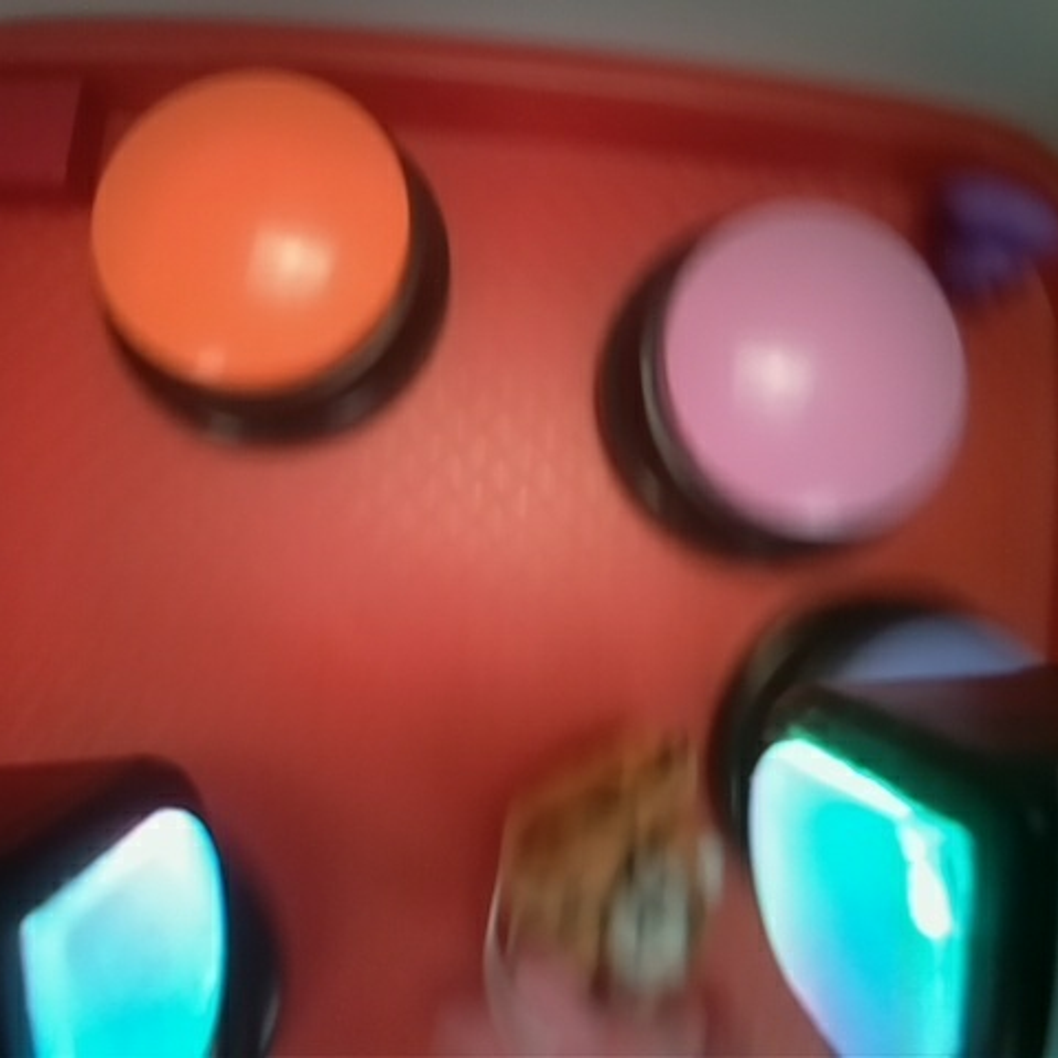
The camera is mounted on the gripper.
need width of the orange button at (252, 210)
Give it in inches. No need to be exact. 3 in
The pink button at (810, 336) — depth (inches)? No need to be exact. 6 in
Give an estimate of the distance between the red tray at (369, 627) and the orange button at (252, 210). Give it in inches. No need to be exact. 4 in
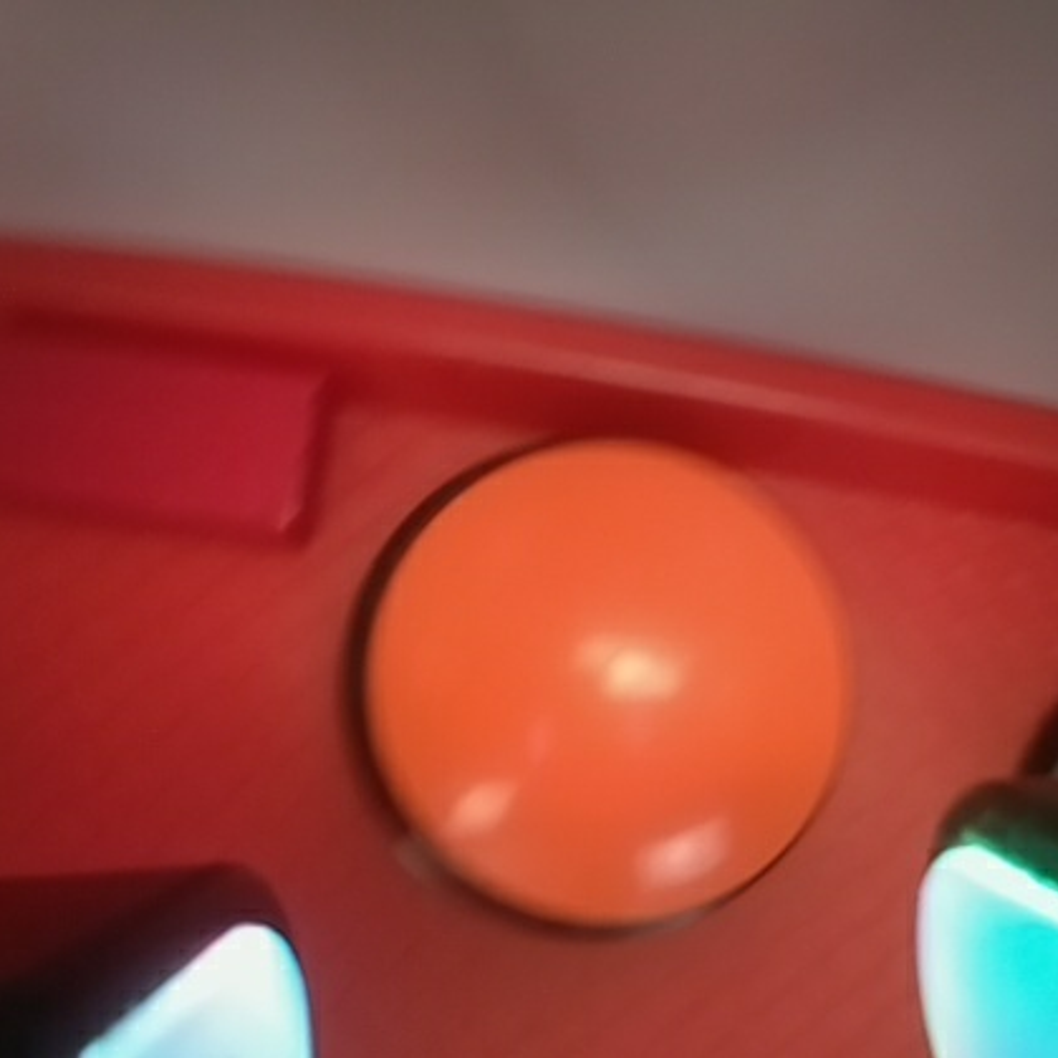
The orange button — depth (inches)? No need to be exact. 5 in
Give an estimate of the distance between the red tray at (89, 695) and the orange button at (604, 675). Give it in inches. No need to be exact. 4 in
